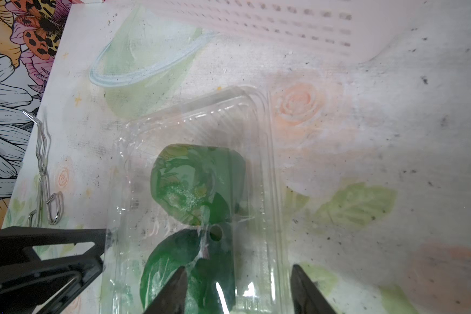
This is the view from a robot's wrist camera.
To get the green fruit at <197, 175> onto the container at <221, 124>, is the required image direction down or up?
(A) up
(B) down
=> A
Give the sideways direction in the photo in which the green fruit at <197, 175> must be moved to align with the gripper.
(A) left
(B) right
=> B
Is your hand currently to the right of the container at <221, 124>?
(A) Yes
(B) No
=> A
